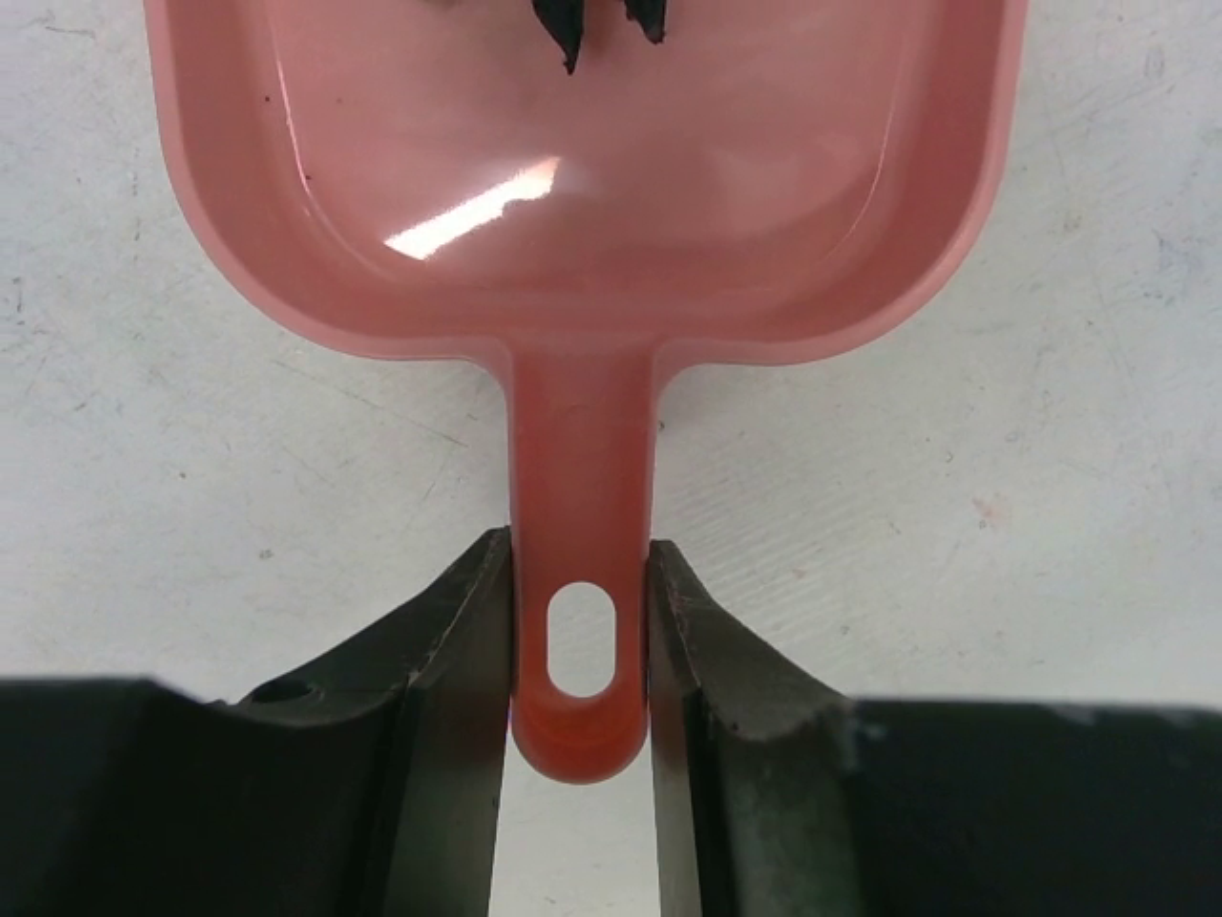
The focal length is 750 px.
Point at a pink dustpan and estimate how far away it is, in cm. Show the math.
Position in the image: (753, 190)
Edge pixels: (586, 41), (586, 780)
Span in the image = 780 − 41 = 739 px
Actual span ≈ 14.2 cm
Distance from the camera = focal length × actual span ÷ span in the image = 750 × 14.2 ÷ 739 = 14.4 cm
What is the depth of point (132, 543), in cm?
19.2
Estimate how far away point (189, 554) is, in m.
0.195
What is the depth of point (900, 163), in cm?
15.0
